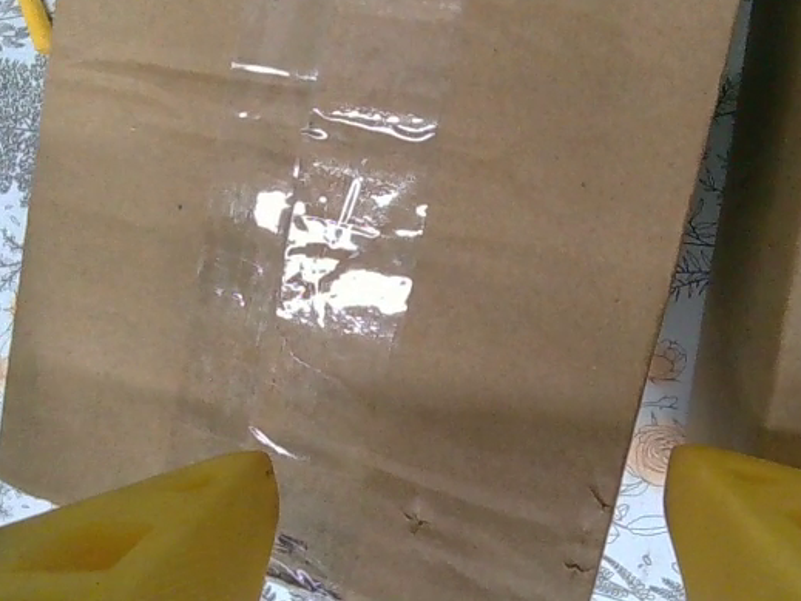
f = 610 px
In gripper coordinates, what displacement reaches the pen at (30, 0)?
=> Left: 24.6 cm, up: 5.6 cm, forward: 30.0 cm.
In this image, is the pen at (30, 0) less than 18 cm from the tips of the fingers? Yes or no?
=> No.
